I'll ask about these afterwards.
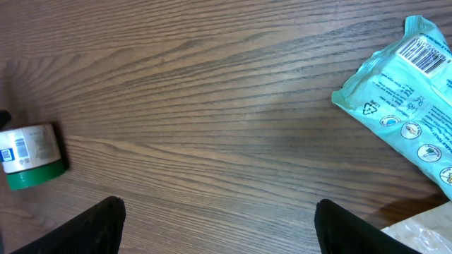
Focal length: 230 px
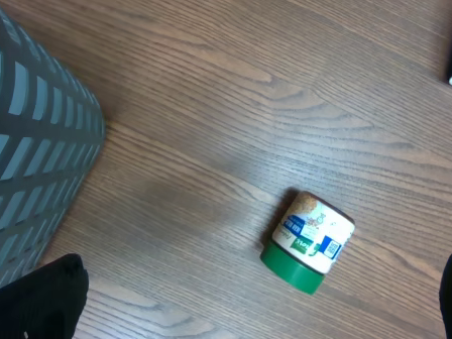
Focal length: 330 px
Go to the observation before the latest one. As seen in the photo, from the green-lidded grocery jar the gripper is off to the right.
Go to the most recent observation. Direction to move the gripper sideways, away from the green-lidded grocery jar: left.
